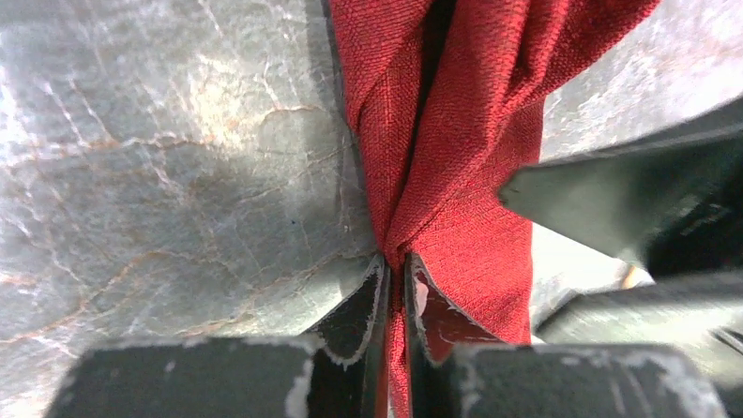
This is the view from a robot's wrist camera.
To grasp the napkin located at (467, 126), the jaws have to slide right.
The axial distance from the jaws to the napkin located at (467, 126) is 1.3 centimeters.
